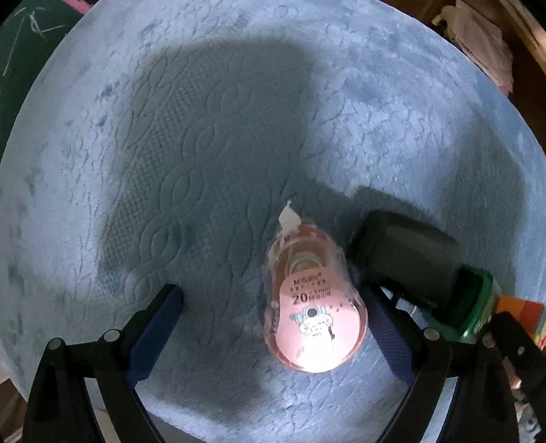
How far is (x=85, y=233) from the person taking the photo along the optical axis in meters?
0.099

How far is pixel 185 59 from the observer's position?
0.102 meters

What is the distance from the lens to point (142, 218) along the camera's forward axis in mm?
99

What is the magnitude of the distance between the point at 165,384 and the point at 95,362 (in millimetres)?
68

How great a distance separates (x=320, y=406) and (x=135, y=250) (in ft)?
0.420

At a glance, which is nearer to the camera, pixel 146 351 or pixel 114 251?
pixel 146 351

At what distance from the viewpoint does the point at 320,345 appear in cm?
7.8

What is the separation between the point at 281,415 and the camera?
0.311 feet

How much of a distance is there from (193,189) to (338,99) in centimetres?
8.2

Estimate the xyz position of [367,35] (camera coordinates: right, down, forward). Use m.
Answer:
(0.060, -0.117, 0.101)

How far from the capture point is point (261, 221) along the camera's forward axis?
0.323 feet

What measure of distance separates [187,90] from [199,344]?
129mm

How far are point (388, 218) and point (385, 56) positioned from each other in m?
0.101

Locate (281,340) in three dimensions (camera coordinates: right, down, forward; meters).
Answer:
(0.003, 0.045, 0.079)

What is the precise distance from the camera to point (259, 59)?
0.101 meters

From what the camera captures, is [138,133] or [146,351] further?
[138,133]

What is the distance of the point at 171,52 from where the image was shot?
0.334ft

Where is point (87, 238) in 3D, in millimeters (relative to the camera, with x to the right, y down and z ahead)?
(-104, 10, 99)

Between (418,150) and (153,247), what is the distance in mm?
140

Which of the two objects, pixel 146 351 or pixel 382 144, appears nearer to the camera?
pixel 146 351

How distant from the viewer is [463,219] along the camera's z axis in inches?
3.82
